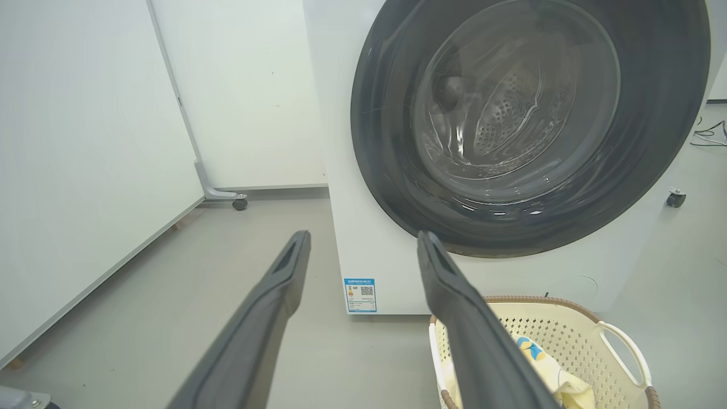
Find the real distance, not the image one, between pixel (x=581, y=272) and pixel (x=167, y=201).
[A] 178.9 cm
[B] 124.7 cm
B
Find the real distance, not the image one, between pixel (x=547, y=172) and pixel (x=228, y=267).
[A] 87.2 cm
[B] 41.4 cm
A
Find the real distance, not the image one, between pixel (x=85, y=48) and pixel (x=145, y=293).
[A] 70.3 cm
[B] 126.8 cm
A
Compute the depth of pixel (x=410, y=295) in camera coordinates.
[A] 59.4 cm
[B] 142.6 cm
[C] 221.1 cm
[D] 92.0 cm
A
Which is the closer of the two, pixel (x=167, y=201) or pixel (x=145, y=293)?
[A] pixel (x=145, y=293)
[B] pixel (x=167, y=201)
A
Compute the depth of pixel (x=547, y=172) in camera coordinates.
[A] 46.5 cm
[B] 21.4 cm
A
